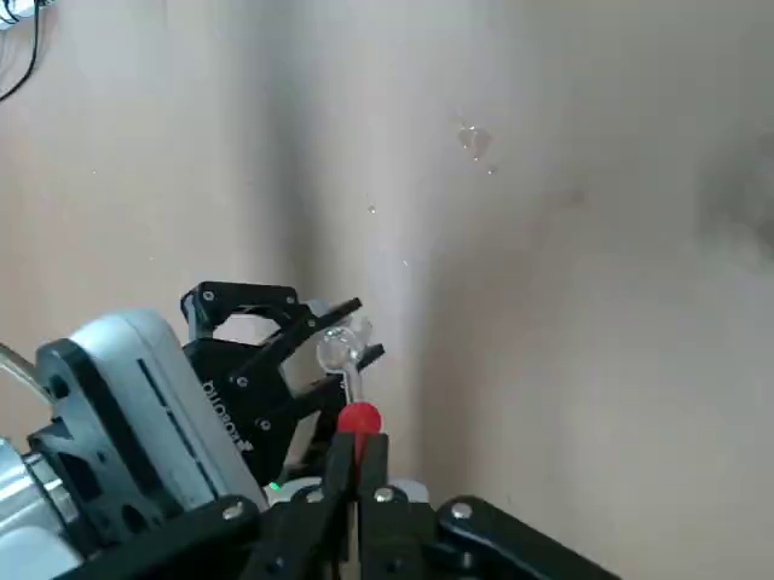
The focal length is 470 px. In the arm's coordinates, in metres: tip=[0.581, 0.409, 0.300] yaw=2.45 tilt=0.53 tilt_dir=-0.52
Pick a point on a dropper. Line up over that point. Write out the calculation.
Dropper: pixel (359, 418)
Spot straight below the gripper: (549, 294)
Error right in the picture ≈ -0.006 m
Error up in the picture ≈ 0.009 m (measured in the arm's xy plane; from this camera angle, the point appears below the landing spot)
Picture right, in the arm's axes = (cos(yaw), sin(yaw)) = (cos(2.45), sin(2.45)) = (-0.770, 0.638)
Picture up, in the arm's axes = (-sin(yaw), cos(yaw)) = (-0.638, -0.770)
Move = error right × picture right + error up × picture up = -0.006 × (-0.770, 0.638) + 0.009 × (-0.638, -0.770) = (-0.001, -0.011) m
Goal = tip + move = (0.581, 0.409) + (-0.001, -0.011) = (0.580, 0.398) m
Distance to move = √((-0.001)² + (-0.011)²) = 0.011 m
Lined up before moving (within 0.02 m)? 0.011 < 0.02, so yes
